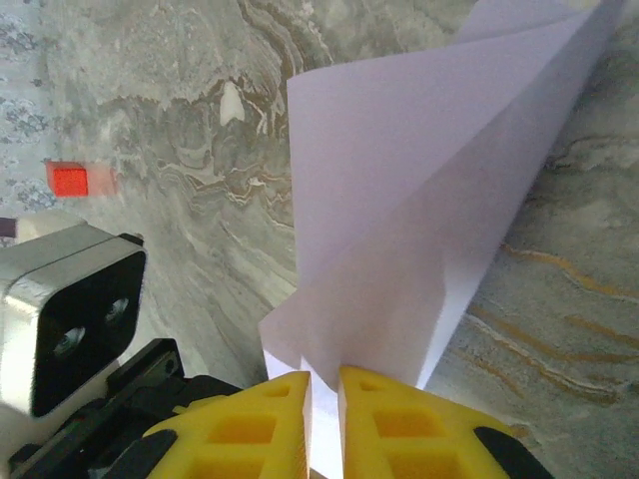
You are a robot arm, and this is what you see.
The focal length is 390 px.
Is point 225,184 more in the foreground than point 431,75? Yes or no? no
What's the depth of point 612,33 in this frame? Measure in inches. 2.6 in
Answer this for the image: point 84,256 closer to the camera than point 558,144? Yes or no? no
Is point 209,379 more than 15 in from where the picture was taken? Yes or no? no
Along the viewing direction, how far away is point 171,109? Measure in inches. 8.6 in
